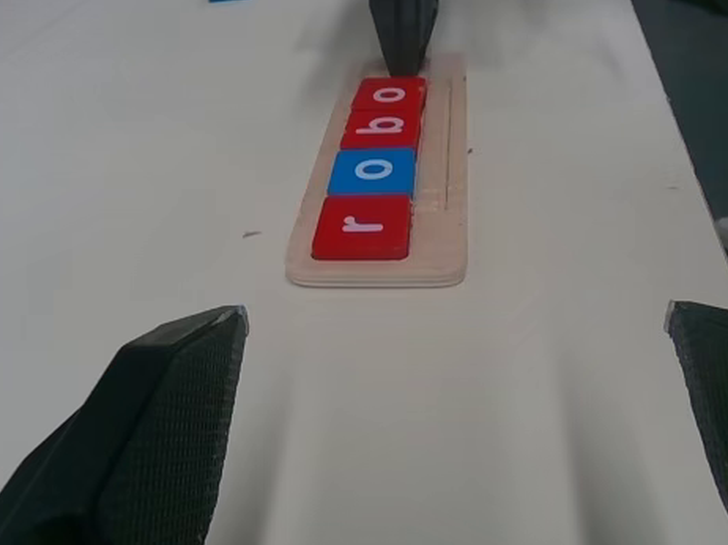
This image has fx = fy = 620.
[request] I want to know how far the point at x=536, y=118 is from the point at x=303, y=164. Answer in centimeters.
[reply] 10.8
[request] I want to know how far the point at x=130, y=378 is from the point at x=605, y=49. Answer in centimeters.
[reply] 32.2
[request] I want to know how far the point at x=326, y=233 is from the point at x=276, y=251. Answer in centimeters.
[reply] 2.2
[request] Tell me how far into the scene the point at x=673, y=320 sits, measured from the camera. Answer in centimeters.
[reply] 10.0
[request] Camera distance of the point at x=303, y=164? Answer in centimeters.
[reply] 27.2
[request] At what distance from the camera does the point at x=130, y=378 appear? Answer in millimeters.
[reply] 76
